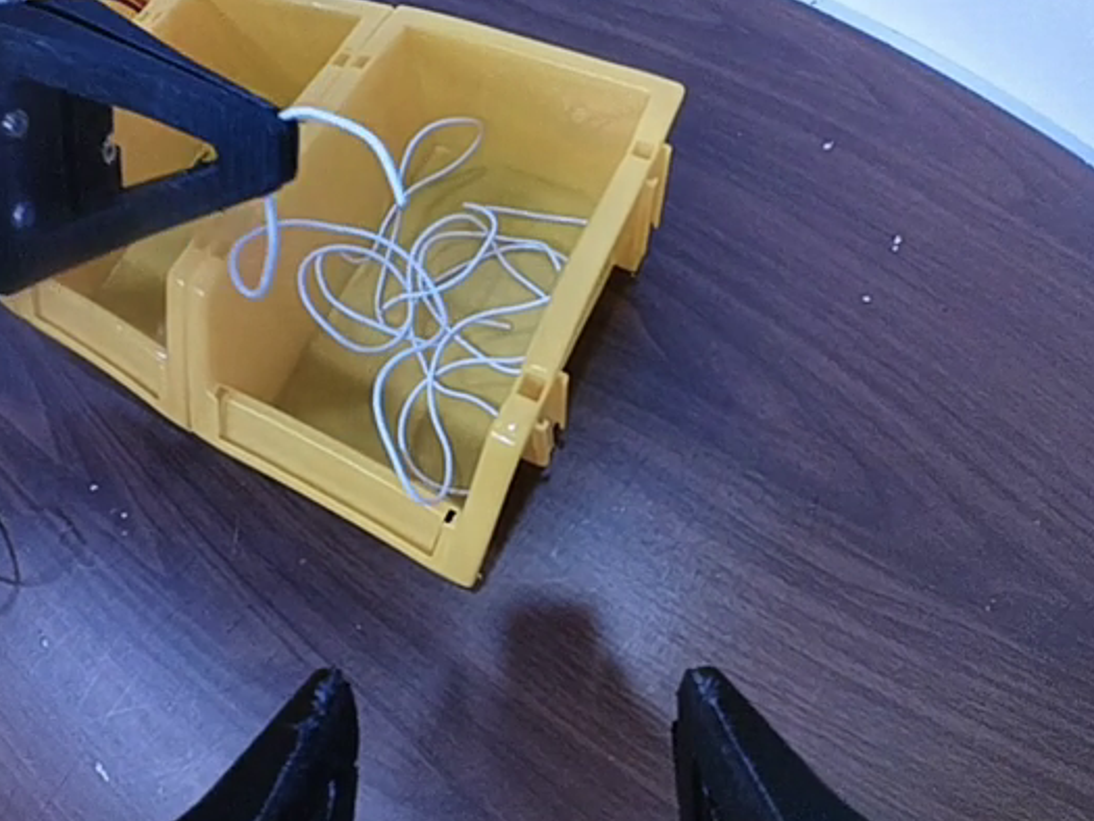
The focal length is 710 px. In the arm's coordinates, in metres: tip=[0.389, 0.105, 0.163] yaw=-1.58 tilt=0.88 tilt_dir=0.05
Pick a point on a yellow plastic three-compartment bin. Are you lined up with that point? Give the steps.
Yellow plastic three-compartment bin: pixel (236, 367)
Where the gripper would land if it went straight down: (549, 679)
Error right in the picture ≈ -0.107 m
Error up in the picture ≈ 0.104 m
Picture right, in the arm's axes = (cos(yaw), sin(yaw)) = (cos(-1.58), sin(-1.58)) = (-0.009, -1.000)
Picture up, in the arm's axes = (-sin(yaw), cos(yaw)) = (1.000, -0.009)
Move = error right * picture right + error up * picture up = -0.107 * (-0.009, -1.000) + 0.104 * (1.000, -0.009) = (0.105, 0.106) m
New position = tip + move = (0.389, 0.105) + (0.105, 0.106) = (0.494, 0.211) m
Length of the move = sqrt(0.105^2 + 0.106^2) = 0.149 m
Lined up (within 0.02 m)? 0.149 >= 0.02, so no
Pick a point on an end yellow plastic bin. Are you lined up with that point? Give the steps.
End yellow plastic bin: pixel (274, 38)
Where the gripper would land if it went straight down: (549, 679)
Error right in the picture ≈ -0.115 m
Error up in the picture ≈ 0.265 m
Picture right, in the arm's axes = (cos(yaw), sin(yaw)) = (cos(-1.58), sin(-1.58)) = (-0.009, -1.000)
Picture up, in the arm's axes = (-sin(yaw), cos(yaw)) = (1.000, -0.009)
Move = error right * picture right + error up * picture up = -0.115 * (-0.009, -1.000) + 0.265 * (1.000, -0.009) = (0.266, 0.113) m
New position = tip + move = (0.389, 0.105) + (0.266, 0.113) = (0.655, 0.218) m
Length of the move = sqrt(0.266^2 + 0.113^2) = 0.289 m
Lined up (within 0.02 m)? 0.289 >= 0.02, so no
